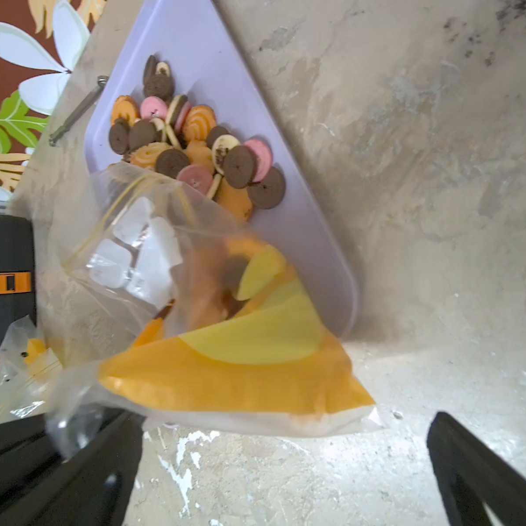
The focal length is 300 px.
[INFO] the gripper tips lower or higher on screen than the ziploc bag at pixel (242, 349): lower
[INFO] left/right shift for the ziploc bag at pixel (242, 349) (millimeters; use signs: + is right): -19
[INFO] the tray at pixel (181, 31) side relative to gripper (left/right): left
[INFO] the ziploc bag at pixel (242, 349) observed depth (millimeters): 135
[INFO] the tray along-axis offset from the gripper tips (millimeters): 298
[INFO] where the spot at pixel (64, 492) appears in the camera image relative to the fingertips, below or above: below
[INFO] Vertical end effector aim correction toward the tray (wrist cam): up
